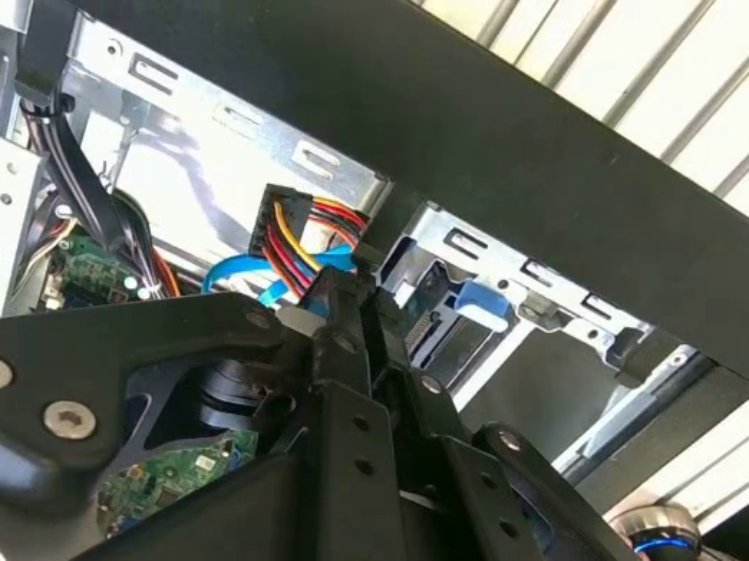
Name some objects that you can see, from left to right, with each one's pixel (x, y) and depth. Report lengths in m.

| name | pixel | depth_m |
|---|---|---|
| green circuit board | [91, 277] | 0.343 |
| black cable bundle | [115, 225] | 0.217 |
| green circuit board | [141, 491] | 0.444 |

